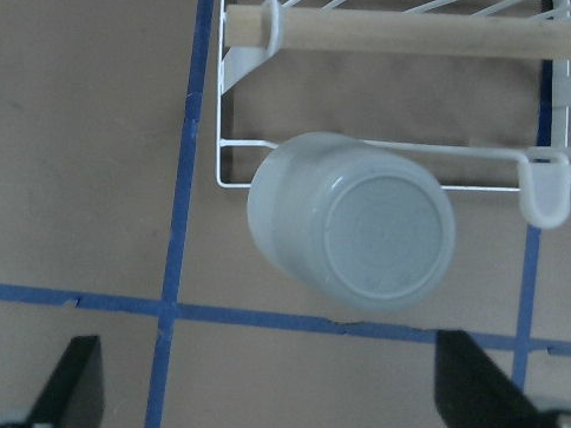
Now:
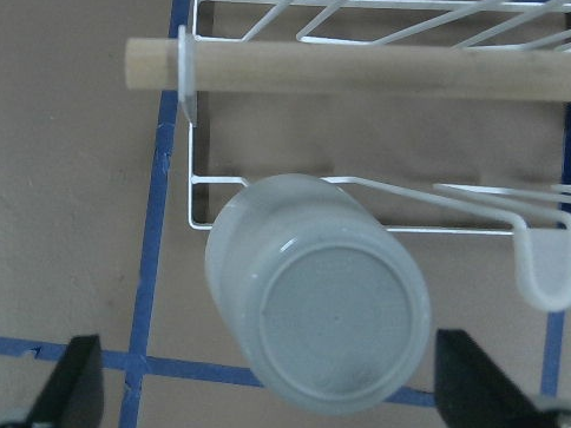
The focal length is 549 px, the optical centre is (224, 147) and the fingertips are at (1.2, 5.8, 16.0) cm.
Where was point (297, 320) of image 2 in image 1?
[353, 236]
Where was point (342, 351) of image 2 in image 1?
[388, 261]
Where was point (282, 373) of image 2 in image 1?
[342, 278]
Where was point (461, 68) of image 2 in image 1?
[489, 31]
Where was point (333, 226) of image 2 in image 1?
[380, 161]
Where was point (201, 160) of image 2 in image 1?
[227, 126]
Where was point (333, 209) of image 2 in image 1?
[375, 150]
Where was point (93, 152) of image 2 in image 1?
[128, 119]
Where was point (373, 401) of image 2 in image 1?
[412, 299]
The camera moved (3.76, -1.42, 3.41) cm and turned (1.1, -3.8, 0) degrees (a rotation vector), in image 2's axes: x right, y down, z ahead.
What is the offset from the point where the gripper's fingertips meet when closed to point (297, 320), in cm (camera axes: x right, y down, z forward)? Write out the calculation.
Same point in image 1: (353, 236)
Lens distortion: small
With the camera's turn undone = (353, 236) rotated by (-1.1, 3.8, 0) degrees = (393, 249)
Parallax in x = 393 - 297 = 96 px
Pixels from centre = 393 - 224 = 169 px
Depth = (focal length * move right - pixels from centre * move ahead) / parallax = (549 * 3.76 - 169 * 3.41) / 96 = (2064.24 - 576.29) / 96 = 1487.95 / 96 = 15.5 cm
Right of the camera = (x - centre x) * depth / focal length = (297 - 224) * 15.5 / 549 = 2.1 cm
Down from the camera = (y - centre y) * depth / focal length = (320 - 147) * 15.5 / 549 = 4.9 cm
From the fingertips = (right, down, depth) - fingertips = (2.1, 4.9, 15.5) - (1.2, 5.8, 16.0) = (0.9, -0.9, -0.5) cm
If I closed now, would that point be between the fingertips? yes
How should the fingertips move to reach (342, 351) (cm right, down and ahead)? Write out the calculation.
Same point in image 1: (388, 261)
Lens distortion: small
With the camera's turn undone = (388, 261) rotated by (-1.1, 3.8, 0) degrees = (429, 275)
Parallax in x = 429 - 342 = 87 px
Pixels from centre = 429 - 224 = 205 px
Depth = (focal length * move right - pixels from centre * move ahead) / parallax = (549 * 3.76 - 205 * 3.41) / 87 = (2064.24 - 699.05) / 87 = 1365.19 / 87 = 15.7 cm
Right of the camera = (x - centre x) * depth / focal length = (342 - 224) * 15.7 / 549 = 3.4 cm
Down from the camera = (y - centre y) * depth / focal length = (351 - 147) * 15.7 / 549 = 5.8 cm
From the fingertips = (right, down, depth) - fingertips = (3.4, 5.8, 15.7) - (1.2, 5.8, 16.0) = (2.2, 0.0, -0.3) cm
If I closed now, would that point be between the fingertips? maybe
